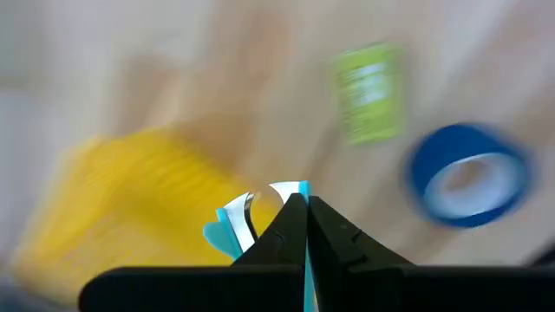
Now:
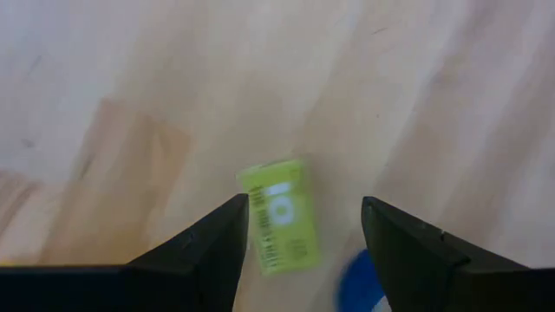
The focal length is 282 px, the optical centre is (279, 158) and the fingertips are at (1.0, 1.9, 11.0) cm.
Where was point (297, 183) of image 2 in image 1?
[387, 64]
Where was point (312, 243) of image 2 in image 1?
[394, 117]
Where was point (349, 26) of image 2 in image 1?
out of view
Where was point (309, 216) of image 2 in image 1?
[396, 93]
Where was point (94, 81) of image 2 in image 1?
out of view
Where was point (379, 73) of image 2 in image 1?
out of view
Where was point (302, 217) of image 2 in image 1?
[388, 94]
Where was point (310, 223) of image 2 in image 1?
[396, 99]
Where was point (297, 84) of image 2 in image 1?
out of view
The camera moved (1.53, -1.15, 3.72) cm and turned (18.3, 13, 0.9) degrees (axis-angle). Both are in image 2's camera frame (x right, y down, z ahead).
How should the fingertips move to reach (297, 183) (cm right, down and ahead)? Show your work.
In image 1: (387, 64)
Lens distortion: small
Without the rotation = (387, 64) rotated by (-18.3, -13, -0.9) degrees = (314, 159)
Parallax in y = 159 − 183 = -24 px
Pixels from centre = 159 − 158 = 1 px
Depth = (focal length × move down − pixels from centre × move ahead) ÷ parallax = (282 × (-1.15) − 1 × 3.72) ÷ (-24) = (-324.3 − 3.72) ÷ (-24) = -328.02 ÷ (-24) = 13.7 cm
Right of the camera = (x − centre x) × depth ÷ focal length = (297 − 279) × 13.7 ÷ 282 = 0.9 cm
Down from the camera = (y − centre y) × depth ÷ focal length = (183 − 158) × 13.7 ÷ 282 = 1.2 cm
Offset = (right, down, depth) − fingertips = (0.9, 1.2, 13.7) − (1.0, 1.9, 11.0) = (-0.1, -0.7, 2.7) cm
If I closed now, would that point be between the fingertips? no
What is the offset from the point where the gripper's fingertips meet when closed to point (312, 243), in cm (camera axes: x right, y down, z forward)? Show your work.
In image 1: (394, 117)
Lens distortion: small
Without the rotation = (394, 117) rotated by (-18.3, -13, -0.9) degrees = (325, 207)
Parallax in y = 207 − 243 = -36 px
Pixels from centre = 207 − 158 = 49 px
Depth = (focal length × move down − pixels from centre × move ahead) ÷ parallax = (282 × (-1.15) − 49 × 3.72) ÷ (-36) = (-324.3 − 182.28) ÷ (-36) = -506.58 ÷ (-36) = 14.1 cm
Right of the camera = (x − centre x) × depth ÷ focal length = (312 − 279) × 14.1 ÷ 282 = 1.7 cm
Down from the camera = (y − centre y) × depth ÷ focal length = (243 − 158) × 14.1 ÷ 282 = 4.2 cm
Offset = (right, down, depth) − fingertips = (1.7, 4.2, 14.1) − (1.0, 1.9, 11.0) = (0.7, 2.3, 3.1) cm
If I closed now, would that point be between the fingertips? no
